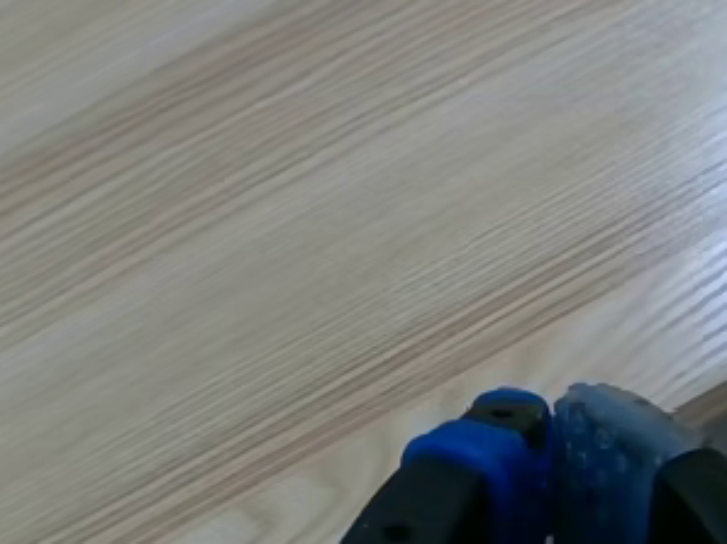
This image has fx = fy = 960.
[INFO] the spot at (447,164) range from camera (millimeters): 276
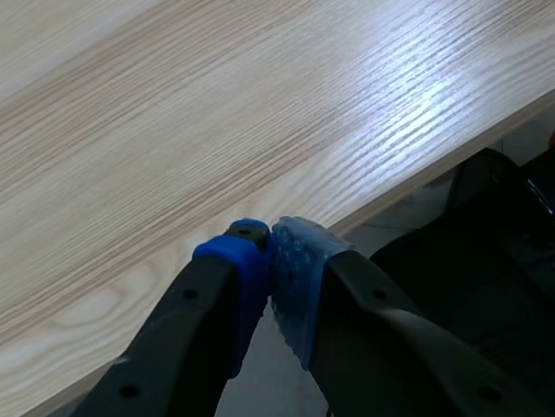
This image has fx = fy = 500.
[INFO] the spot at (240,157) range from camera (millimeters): 254
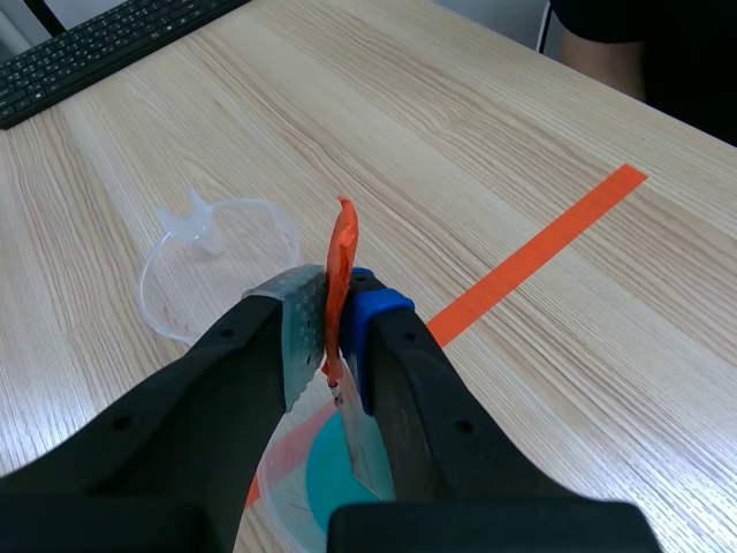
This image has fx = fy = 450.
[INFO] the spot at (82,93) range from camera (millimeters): 529
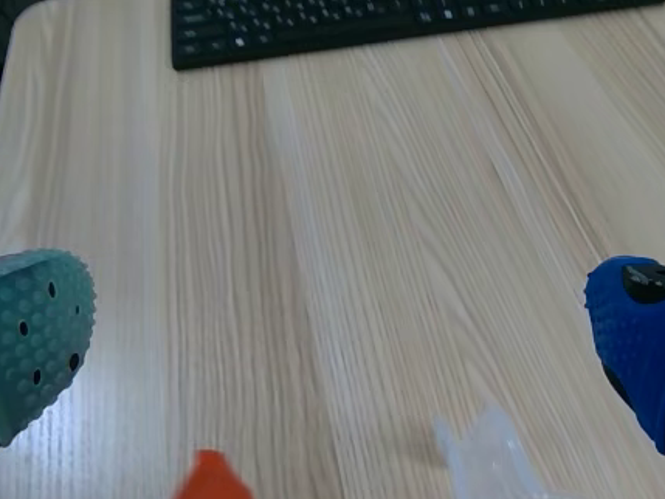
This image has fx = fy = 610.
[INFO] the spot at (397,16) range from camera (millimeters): 502
